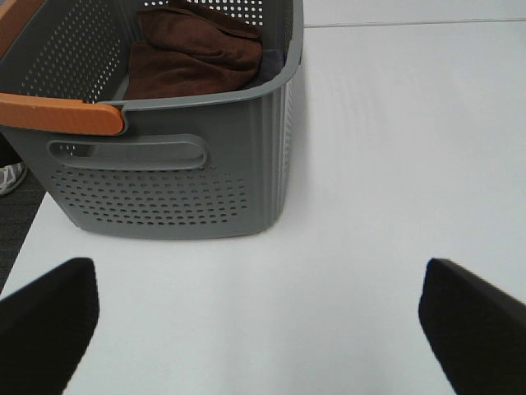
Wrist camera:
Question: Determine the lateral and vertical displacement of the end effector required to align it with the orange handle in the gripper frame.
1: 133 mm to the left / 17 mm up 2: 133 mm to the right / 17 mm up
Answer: 1

